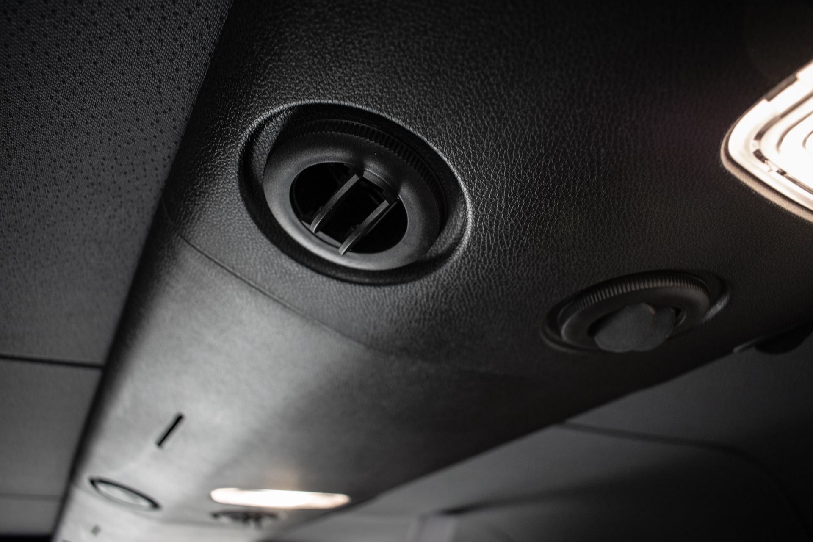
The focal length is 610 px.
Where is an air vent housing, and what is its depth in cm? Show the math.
Position in the image: (354, 194)
Edge pixels: (271, 155), (438, 233)
Size in the image = √((438 − 271)² + (233 − 155)²) = 184 px
True size ≈ 6.1 cm
Distance from the camera = focal length × true size ÷ size in the image = 610 × 6.1 ÷ 184 = 20.2 cm
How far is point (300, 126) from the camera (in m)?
0.186
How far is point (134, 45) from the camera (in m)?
0.178
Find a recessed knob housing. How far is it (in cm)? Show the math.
Position in the image: (633, 313)
Edge pixels: (557, 329), (710, 297)
Size in the image = √((710 − 557)² + (329 − 297)²) = 156 px
True size ≈ 5.9 cm
Distance from the camera = focal length × true size ÷ size in the image = 610 × 5.9 ÷ 156 = 23.1 cm
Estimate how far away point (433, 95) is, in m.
0.170
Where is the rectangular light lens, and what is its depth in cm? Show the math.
Position in the image: (277, 499)
Edge pixels: (211, 494), (349, 501)
Size in the image = √((349 − 211)² + (501 − 494)²) = 138 px
True size ≈ 12.3 cm
Distance from the camera = focal length × true size ÷ size in the image = 610 × 12.3 ÷ 138 = 54.4 cm
